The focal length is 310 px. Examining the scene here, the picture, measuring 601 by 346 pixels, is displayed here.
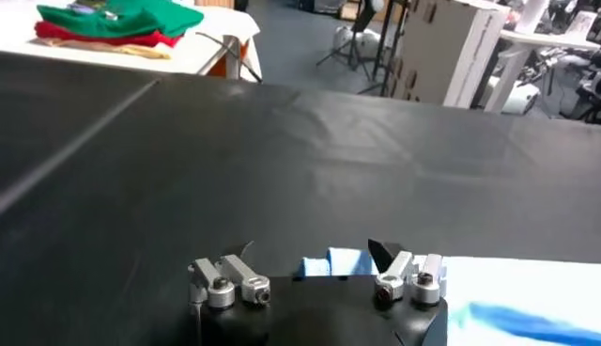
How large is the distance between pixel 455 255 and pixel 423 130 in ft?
0.715

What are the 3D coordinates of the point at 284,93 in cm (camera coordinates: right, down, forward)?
(-2.6, -12.2, 47.1)

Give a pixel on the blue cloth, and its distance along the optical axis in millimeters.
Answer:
(329, 264), 226 millimeters

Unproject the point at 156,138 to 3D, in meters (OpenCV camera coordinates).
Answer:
(-0.162, -0.039, 0.343)

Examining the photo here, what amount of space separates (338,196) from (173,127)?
0.701 ft

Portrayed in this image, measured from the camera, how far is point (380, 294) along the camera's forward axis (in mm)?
157

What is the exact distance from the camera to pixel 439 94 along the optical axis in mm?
1262

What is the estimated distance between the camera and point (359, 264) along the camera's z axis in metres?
0.239

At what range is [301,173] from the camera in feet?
1.049

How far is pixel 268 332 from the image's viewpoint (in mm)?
132

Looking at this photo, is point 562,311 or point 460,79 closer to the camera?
point 562,311

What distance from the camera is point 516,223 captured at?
29.3cm

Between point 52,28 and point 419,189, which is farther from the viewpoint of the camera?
point 52,28

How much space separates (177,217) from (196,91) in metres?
0.251

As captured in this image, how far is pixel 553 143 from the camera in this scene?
17.16 inches

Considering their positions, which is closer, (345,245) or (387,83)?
(345,245)

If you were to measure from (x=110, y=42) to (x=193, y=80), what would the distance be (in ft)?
0.648

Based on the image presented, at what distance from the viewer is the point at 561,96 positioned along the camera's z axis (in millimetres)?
3096
